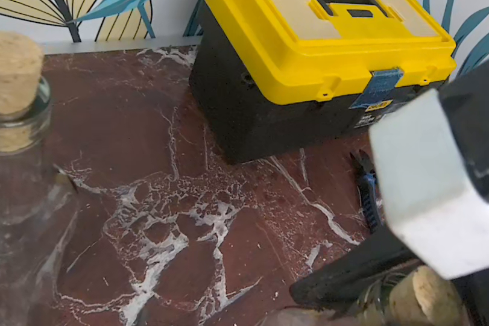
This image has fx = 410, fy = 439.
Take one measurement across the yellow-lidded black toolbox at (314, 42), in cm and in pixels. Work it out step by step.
True size ~ 36.0 cm
Opposite edges: (190, 79), (424, 11)
Apparent size = sqrt((424 - 190)**2 + (79 - 11)**2) = 244 px
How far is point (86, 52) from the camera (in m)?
0.56
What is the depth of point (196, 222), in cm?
43.9
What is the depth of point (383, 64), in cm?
49.7
